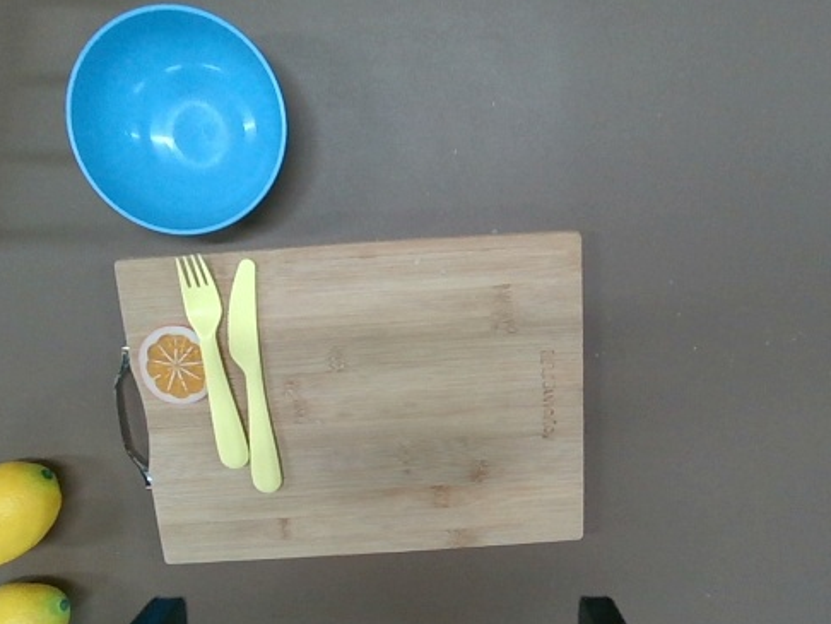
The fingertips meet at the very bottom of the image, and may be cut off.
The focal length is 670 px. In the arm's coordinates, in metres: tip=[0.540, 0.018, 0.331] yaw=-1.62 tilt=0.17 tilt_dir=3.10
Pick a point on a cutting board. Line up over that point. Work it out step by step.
Cutting board: pixel (426, 358)
Where the gripper would land: (410, 332)
Offset right in the picture ≈ 0.012 m
Offset up in the picture ≈ -0.019 m
Picture right, in the arm's axes = (cos(yaw), sin(yaw)) = (cos(-1.62), sin(-1.62)) = (-0.049, -0.999)
Picture up, in the arm's axes = (-sin(yaw), cos(yaw)) = (0.999, -0.049)
Move = offset right · picture right + offset up · picture up = 0.012 · (-0.049, -0.999) + (-0.019) · (0.999, -0.049) = (-0.020, -0.011) m
Goal = tip + move = (0.540, 0.018) + (-0.020, -0.011) = (0.520, 0.007) m
Distance to move = √((-0.020)² + (-0.011)²) = 0.023 m
Already lined up (within 0.02 m)? 0.023 ≥ 0.02, so no
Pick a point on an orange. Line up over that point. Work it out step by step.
Orange: pixel (171, 363)
Where the gripper would land: (410, 332)
Offset right in the picture ≈ -0.170 m
Offset up in the picture ≈ -0.018 m
Picture right, in the arm's axes = (cos(yaw), sin(yaw)) = (cos(-1.62), sin(-1.62)) = (-0.049, -0.999)
Picture up, in the arm's axes = (-sin(yaw), cos(yaw)) = (0.999, -0.049)
Move = offset right · picture right + offset up · picture up = -0.170 · (-0.049, -0.999) + (-0.018) · (0.999, -0.049) = (-0.010, 0.171) m
Goal = tip + move = (0.540, 0.018) + (-0.010, 0.171) = (0.530, 0.189) m
Distance to move = √((-0.010)² + 0.171²) = 0.171 m
Already lined up (within 0.02 m)? 0.171 ≥ 0.02, so no
